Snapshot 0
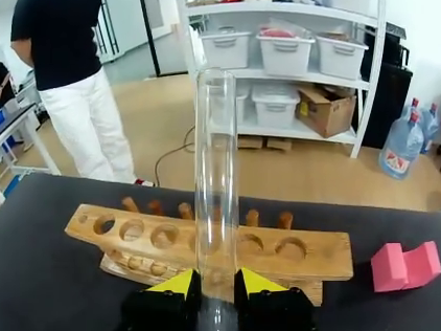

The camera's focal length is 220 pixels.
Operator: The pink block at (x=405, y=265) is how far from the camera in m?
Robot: ~0.16 m
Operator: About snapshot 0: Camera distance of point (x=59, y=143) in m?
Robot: ~2.20 m
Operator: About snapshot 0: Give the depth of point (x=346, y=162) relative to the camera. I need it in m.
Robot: ~1.40 m
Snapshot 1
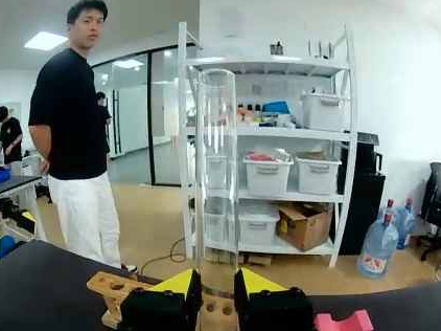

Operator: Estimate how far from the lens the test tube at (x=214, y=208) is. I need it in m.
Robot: ~0.10 m
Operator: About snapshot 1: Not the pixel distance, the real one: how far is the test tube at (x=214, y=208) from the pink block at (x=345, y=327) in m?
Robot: ~0.29 m
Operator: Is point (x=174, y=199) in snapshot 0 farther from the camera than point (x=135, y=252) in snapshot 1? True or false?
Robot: False
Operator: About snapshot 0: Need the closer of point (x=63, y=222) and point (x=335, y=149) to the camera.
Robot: Point (x=63, y=222)
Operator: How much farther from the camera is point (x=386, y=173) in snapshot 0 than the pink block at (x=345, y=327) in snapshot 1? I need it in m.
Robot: 1.07 m
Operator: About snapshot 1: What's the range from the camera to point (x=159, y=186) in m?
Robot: ~3.63 m
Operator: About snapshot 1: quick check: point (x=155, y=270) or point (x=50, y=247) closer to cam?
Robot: Point (x=50, y=247)
